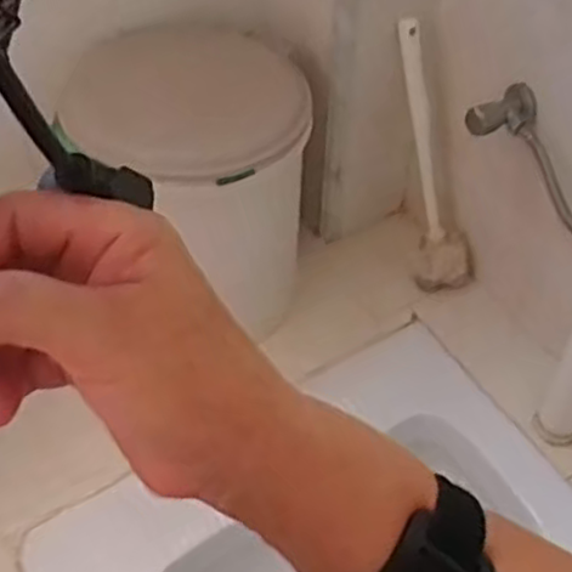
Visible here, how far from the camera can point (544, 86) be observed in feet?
2.834

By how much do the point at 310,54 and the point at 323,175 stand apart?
17.0 centimetres

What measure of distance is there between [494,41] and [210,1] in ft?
1.116

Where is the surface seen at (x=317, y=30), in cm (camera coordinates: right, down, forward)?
(3.7, -29.7, 94.1)

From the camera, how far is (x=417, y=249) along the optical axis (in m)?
1.067

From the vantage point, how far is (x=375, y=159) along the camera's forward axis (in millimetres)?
1093

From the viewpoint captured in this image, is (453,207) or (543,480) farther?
(453,207)

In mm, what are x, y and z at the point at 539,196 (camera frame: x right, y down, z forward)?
(290, -103, 914)

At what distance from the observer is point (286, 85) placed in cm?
86.9

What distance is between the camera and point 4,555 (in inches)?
34.25

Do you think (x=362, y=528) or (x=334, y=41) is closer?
(x=362, y=528)

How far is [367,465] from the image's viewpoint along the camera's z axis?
275mm

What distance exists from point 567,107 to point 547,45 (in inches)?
2.75

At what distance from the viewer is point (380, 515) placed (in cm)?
27.3

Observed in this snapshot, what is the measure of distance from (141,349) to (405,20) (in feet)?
2.607

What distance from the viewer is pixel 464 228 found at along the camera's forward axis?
106.1cm

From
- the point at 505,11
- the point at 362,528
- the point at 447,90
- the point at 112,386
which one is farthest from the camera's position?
the point at 447,90

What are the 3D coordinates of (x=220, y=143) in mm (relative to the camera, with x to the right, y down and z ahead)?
(-64, -141, 815)

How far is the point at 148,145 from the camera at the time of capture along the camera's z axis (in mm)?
807

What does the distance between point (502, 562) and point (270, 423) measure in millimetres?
97

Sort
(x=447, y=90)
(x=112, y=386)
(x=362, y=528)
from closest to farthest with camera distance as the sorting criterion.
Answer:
(x=112, y=386) < (x=362, y=528) < (x=447, y=90)

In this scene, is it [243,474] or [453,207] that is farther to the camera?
[453,207]

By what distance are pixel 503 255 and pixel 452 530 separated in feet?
2.513
